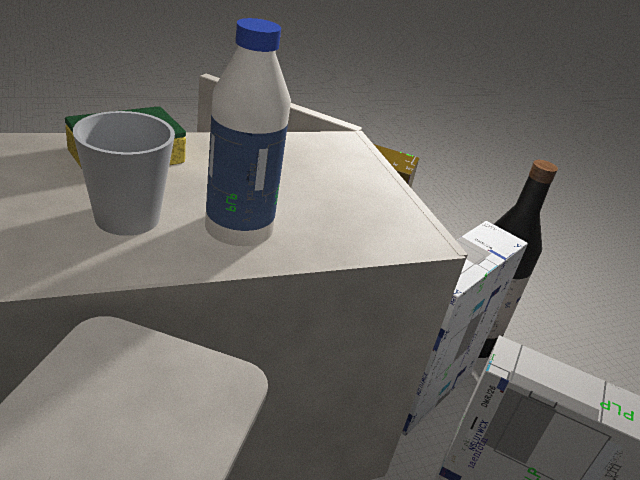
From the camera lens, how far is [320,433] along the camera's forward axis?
1.948 feet

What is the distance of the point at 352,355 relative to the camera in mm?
537

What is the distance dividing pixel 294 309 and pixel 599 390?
0.928 ft

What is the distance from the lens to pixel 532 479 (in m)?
0.56

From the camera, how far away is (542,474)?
0.55 metres

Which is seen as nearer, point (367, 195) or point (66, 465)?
point (66, 465)

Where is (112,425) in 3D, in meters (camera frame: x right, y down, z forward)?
(-0.117, 0.105, 0.338)

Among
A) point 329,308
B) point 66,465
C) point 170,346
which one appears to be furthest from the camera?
point 329,308

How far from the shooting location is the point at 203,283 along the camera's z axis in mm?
430

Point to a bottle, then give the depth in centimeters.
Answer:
(247,138), 42.0 centimeters

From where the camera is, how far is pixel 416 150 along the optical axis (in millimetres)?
1438

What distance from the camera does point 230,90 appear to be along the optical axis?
409mm

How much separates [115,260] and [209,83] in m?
0.38

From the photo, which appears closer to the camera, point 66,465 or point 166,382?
point 66,465

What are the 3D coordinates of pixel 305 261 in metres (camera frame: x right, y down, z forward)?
(-0.011, 0.017, 0.470)

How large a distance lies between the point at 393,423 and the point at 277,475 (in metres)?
0.13

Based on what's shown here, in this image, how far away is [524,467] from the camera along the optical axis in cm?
55.6

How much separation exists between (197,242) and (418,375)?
26.5 centimetres
